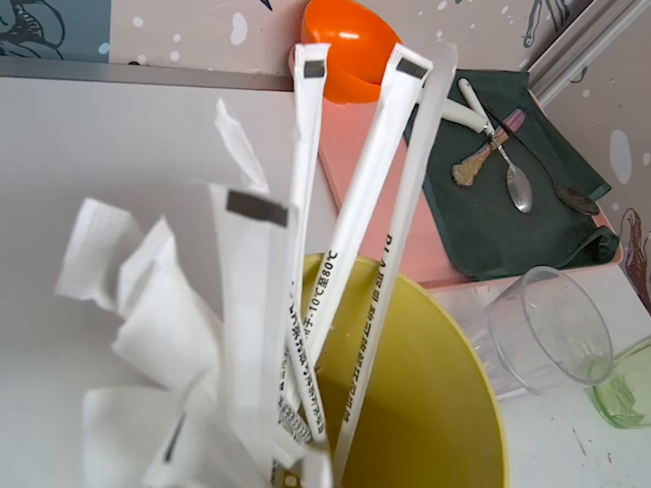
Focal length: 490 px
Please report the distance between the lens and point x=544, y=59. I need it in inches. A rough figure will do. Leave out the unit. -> 27
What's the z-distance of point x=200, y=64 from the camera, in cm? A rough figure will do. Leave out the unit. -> 47
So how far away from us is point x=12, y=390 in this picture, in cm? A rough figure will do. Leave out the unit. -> 26
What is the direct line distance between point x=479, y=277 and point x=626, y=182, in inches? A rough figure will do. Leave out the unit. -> 13
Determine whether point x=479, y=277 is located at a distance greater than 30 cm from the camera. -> yes
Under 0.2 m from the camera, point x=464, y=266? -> no
